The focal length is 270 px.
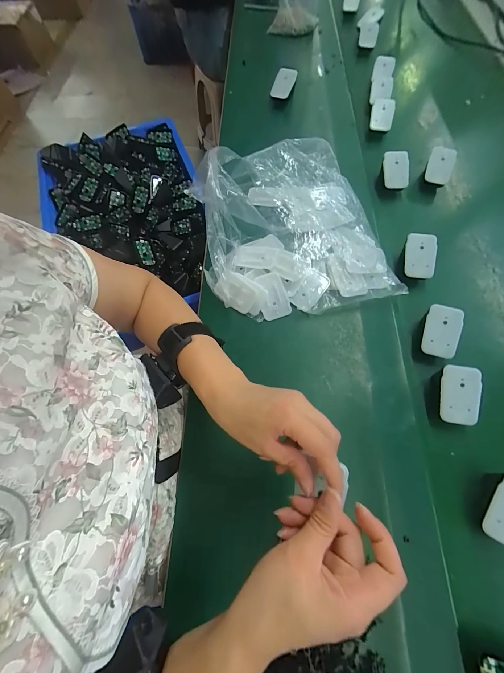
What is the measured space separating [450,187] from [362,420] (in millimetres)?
438

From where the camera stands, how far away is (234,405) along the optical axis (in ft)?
0.765

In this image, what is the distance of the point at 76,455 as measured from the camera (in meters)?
0.181

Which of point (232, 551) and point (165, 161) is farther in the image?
point (165, 161)

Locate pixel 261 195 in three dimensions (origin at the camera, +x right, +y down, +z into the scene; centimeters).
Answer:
(1.8, -25.7, 48.8)

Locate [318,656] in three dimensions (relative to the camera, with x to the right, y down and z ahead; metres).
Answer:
(0.063, 0.303, 0.253)

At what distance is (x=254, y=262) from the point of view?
427mm

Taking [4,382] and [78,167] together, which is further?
[78,167]

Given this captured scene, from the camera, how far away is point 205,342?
29.6 centimetres

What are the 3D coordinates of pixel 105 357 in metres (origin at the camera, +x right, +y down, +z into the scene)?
(-0.118, 0.017, 0.215)

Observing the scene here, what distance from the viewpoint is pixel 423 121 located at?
2.551 feet

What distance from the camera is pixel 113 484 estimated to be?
0.612 ft

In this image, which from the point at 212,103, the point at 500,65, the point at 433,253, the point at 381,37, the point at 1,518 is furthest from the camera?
the point at 212,103

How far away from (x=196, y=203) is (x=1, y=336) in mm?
589

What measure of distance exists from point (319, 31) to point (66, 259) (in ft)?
2.804

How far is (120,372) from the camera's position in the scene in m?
0.213

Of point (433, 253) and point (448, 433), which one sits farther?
point (433, 253)

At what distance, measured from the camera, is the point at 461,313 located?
0.350m

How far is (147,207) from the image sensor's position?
25.76 inches

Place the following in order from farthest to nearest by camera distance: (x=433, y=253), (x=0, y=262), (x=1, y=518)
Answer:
1. (x=433, y=253)
2. (x=0, y=262)
3. (x=1, y=518)

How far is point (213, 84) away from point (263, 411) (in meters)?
1.421

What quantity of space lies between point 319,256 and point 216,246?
0.152 metres

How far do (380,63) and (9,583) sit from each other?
35.43 inches
